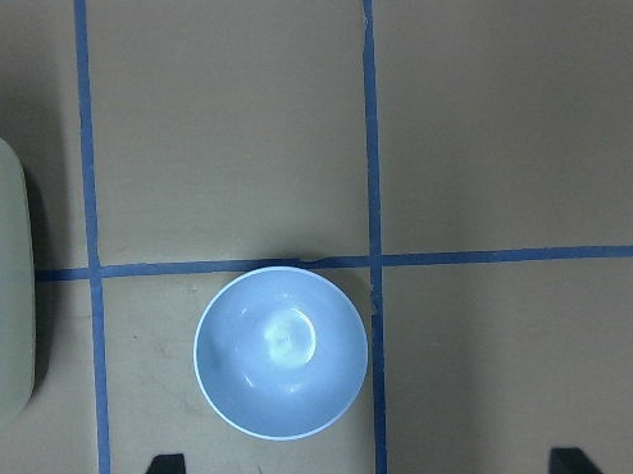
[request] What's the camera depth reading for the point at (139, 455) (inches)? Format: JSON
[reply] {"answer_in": 20.2}
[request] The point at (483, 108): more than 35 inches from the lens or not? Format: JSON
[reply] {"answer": false}
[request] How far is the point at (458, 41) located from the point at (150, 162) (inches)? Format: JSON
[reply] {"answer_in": 10.9}
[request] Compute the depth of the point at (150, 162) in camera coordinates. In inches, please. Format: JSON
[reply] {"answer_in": 19.9}
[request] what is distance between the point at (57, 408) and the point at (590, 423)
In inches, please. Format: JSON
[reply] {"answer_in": 18.2}
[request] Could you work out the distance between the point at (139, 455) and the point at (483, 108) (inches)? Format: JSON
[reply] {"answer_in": 16.5}
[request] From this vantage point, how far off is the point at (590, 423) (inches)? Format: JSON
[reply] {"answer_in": 20.1}
